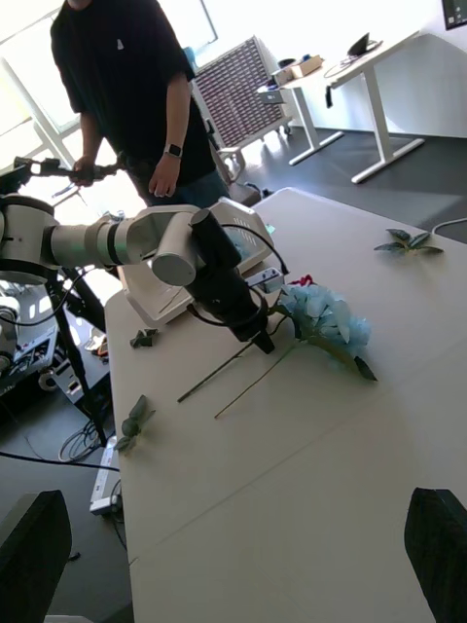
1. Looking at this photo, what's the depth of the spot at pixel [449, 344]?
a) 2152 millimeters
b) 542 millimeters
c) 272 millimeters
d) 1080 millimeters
b
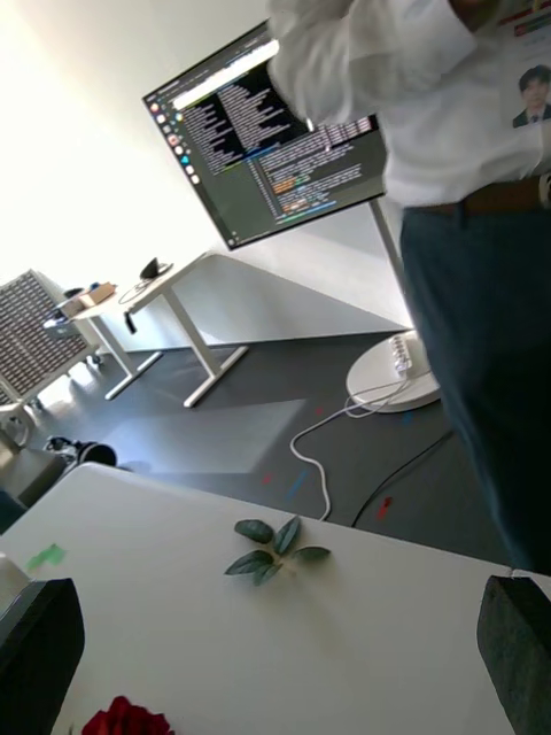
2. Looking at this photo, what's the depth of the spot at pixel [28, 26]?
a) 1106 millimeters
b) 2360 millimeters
b
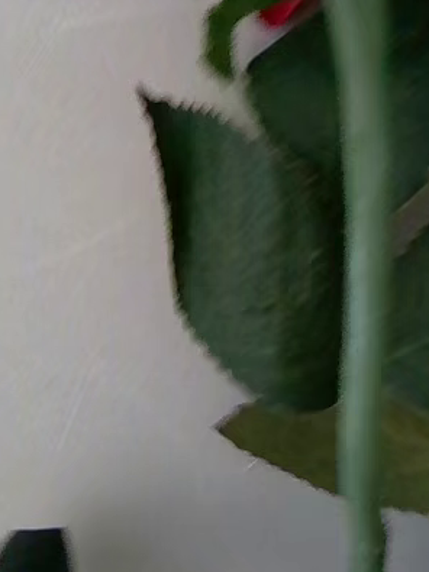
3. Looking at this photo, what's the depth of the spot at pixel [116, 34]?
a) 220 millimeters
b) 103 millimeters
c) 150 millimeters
b
